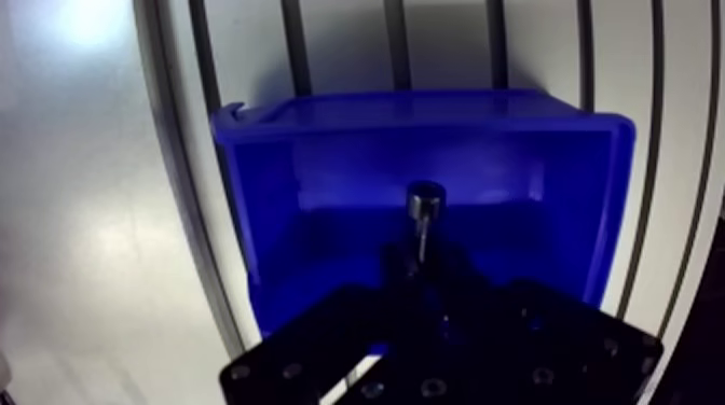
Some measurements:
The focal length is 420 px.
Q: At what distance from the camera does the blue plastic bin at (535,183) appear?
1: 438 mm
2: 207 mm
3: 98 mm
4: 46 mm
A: 2: 207 mm
